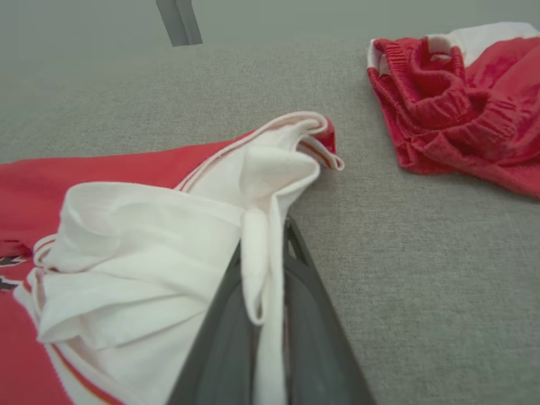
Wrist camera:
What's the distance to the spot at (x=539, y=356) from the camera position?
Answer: 11.6 cm
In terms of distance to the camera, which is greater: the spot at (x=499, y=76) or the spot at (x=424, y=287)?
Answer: the spot at (x=499, y=76)
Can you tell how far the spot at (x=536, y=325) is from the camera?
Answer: 12.3 cm
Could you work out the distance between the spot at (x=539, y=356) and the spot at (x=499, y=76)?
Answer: 16.8 cm
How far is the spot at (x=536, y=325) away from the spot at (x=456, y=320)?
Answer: 3.5 cm
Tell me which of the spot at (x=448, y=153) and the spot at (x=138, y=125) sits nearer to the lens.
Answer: the spot at (x=448, y=153)
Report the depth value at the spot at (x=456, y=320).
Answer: 12.7 cm
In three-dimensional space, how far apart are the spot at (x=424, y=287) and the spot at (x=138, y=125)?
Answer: 23.2 cm
